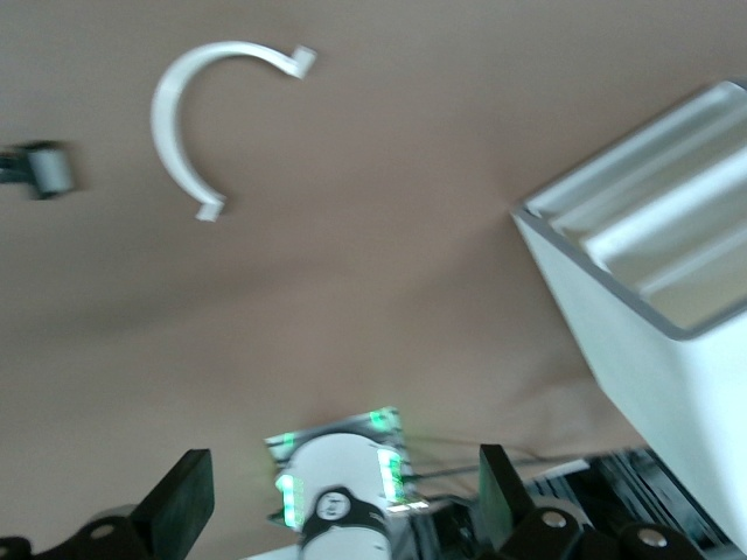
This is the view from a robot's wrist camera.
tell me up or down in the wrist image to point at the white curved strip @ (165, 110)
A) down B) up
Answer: B
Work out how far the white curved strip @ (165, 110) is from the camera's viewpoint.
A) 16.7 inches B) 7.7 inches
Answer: A
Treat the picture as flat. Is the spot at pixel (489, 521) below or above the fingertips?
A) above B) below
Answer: B
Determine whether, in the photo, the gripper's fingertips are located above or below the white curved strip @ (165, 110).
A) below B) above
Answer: A
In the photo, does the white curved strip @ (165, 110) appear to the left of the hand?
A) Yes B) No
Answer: A
